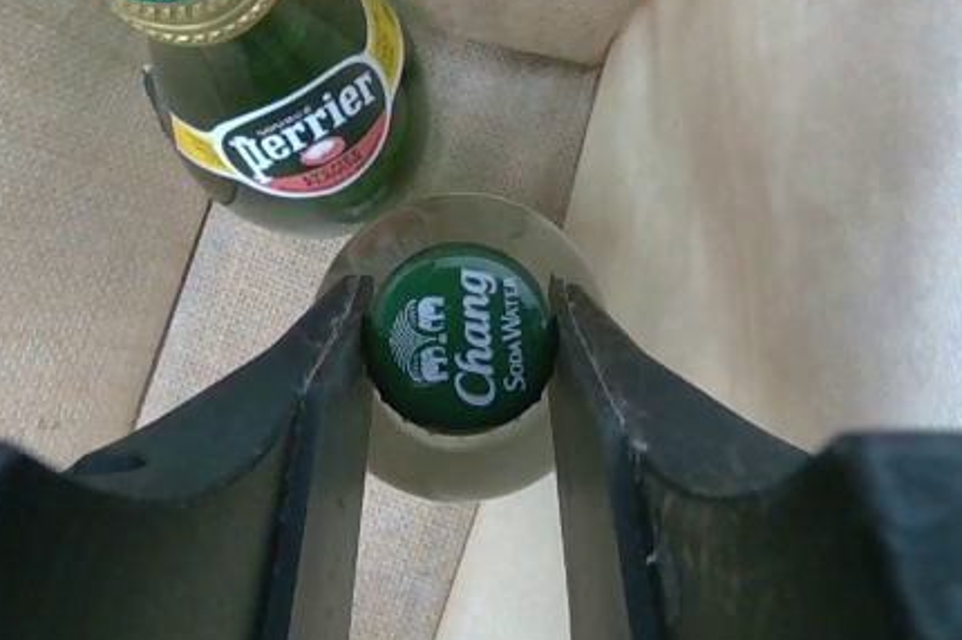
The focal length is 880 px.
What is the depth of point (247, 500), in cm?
6.7
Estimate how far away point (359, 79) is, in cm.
17.6
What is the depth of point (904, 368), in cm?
10.9
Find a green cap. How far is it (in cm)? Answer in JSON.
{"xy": [457, 325], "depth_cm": 12.3}
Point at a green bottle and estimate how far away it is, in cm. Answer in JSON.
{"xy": [285, 74], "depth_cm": 15.9}
